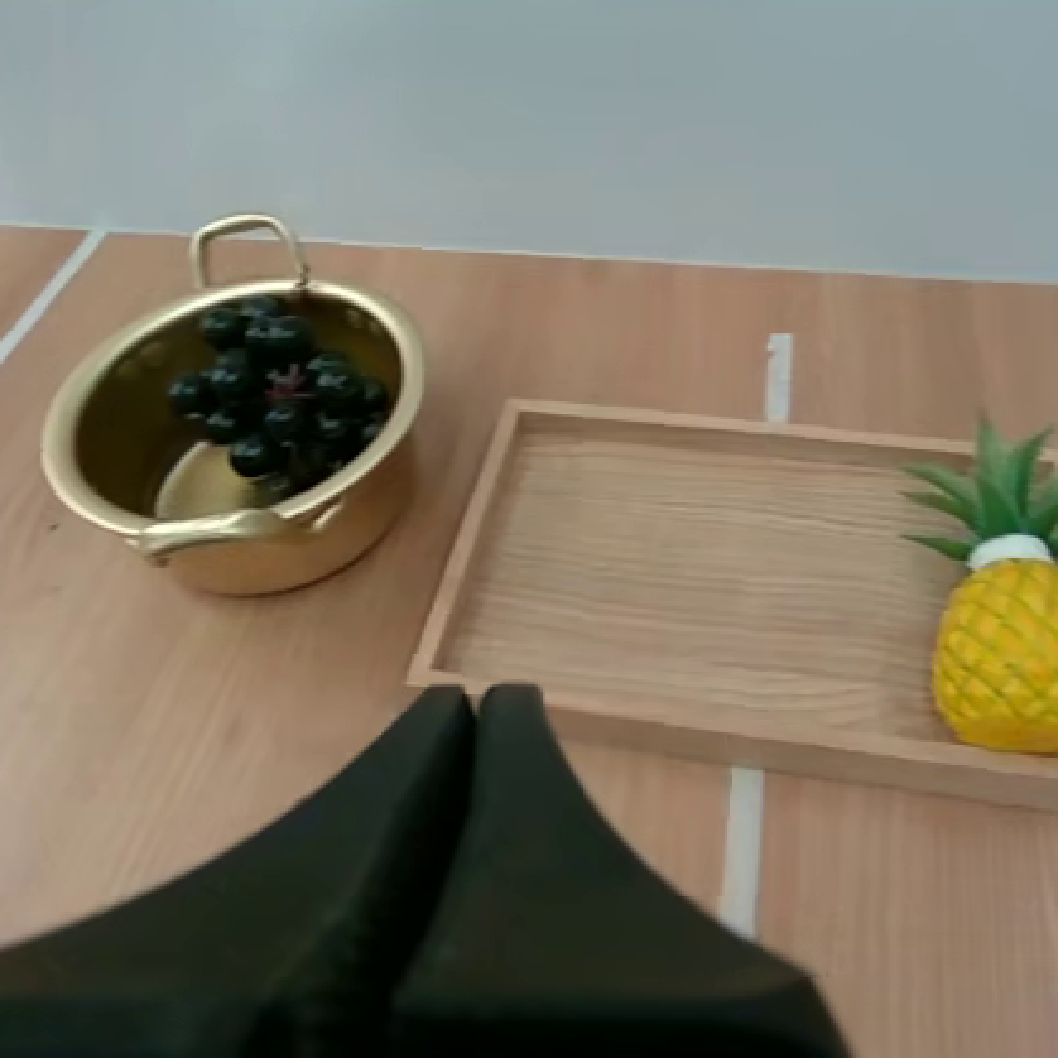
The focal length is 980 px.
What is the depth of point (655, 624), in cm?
40.6
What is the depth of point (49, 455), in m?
0.408
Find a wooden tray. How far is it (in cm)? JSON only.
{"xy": [703, 584], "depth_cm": 41.8}
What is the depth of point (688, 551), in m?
0.430
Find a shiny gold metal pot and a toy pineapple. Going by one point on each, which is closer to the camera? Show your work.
Shiny gold metal pot: pixel (124, 463), depth ≈ 45.8 cm
Toy pineapple: pixel (1018, 667), depth ≈ 32.1 cm
Comparison: 32.1 < 45.8
Answer: toy pineapple
